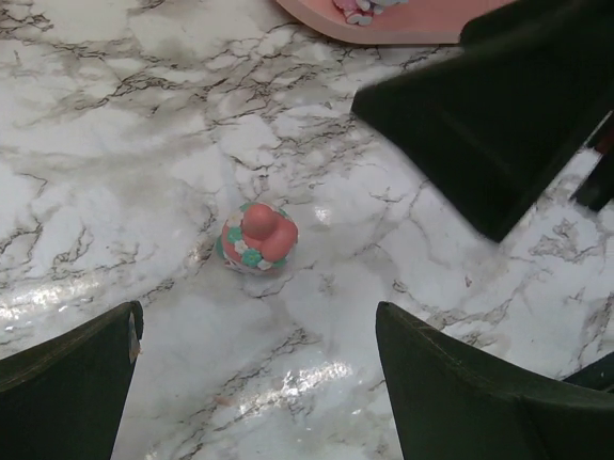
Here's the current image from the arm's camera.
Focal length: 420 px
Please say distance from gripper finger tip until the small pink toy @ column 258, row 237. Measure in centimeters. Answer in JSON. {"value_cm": 8.2}
